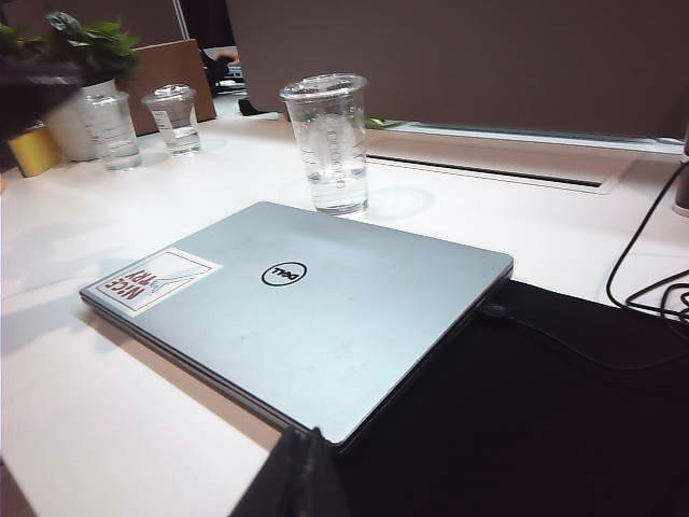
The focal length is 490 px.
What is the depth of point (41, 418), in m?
0.339
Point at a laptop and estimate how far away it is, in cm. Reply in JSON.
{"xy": [305, 312], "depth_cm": 37.1}
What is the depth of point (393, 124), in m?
0.905
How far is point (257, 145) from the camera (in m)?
0.898
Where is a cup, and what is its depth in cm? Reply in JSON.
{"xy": [170, 102], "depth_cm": 86.2}
